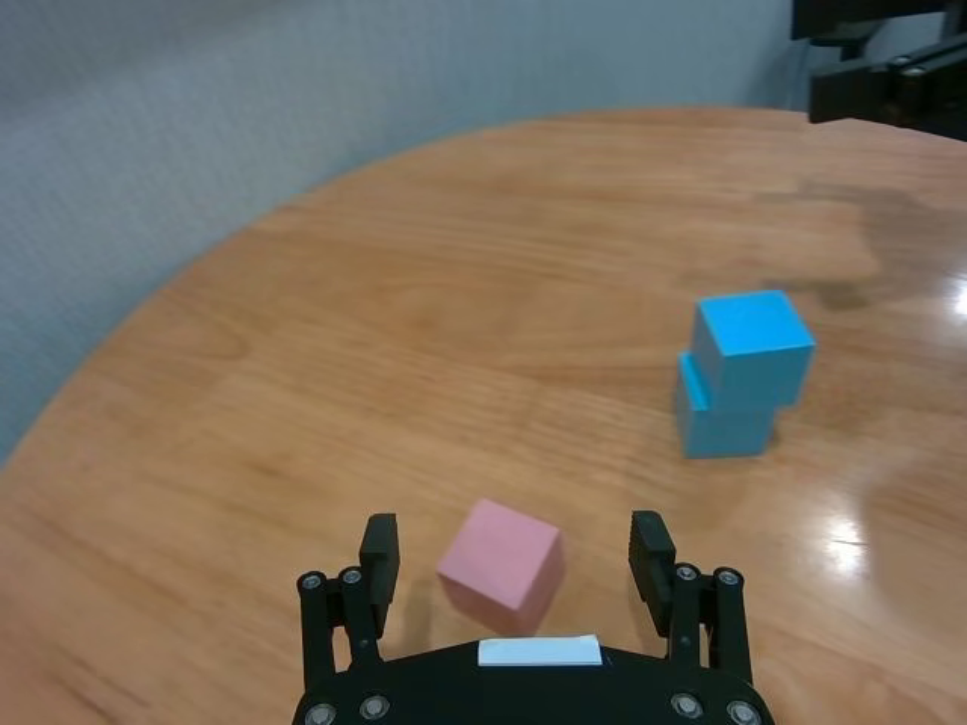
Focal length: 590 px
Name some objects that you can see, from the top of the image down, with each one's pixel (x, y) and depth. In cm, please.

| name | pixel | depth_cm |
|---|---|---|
| blue cube | [753, 351] | 19.1 |
| blue cube | [704, 432] | 22.3 |
| pink cube | [503, 568] | 18.3 |

